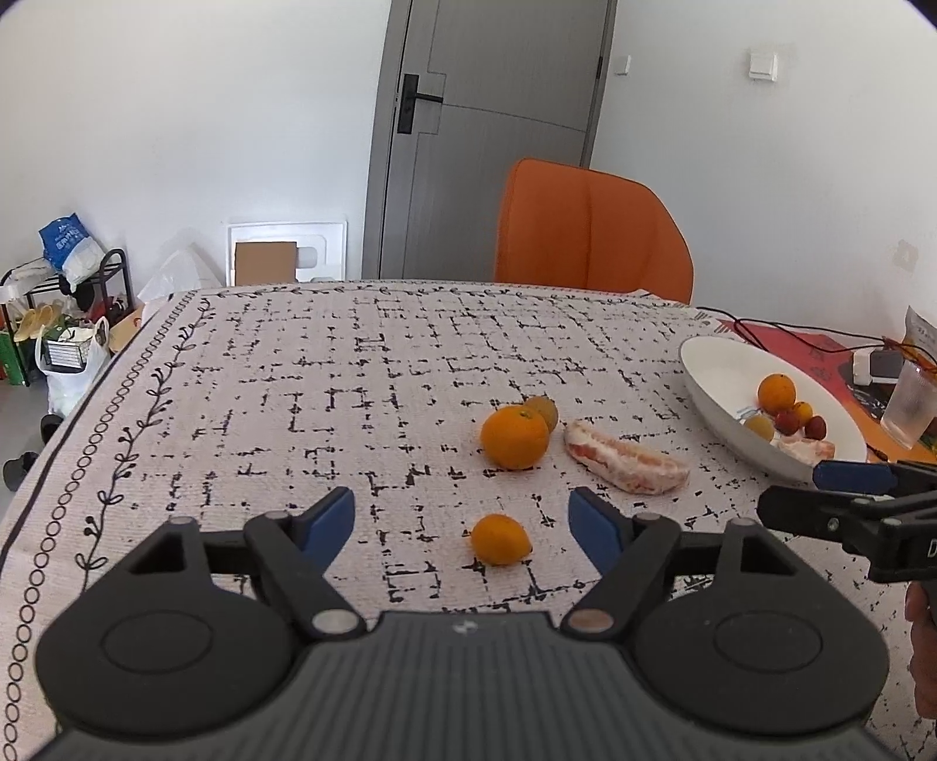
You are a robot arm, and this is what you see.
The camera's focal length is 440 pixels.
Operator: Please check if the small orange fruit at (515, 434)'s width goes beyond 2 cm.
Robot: Yes
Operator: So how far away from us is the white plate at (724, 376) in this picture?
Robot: 37.2 cm
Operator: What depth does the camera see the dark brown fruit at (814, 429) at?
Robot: 30.5 cm
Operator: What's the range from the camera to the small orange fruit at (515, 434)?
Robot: 23.9 cm
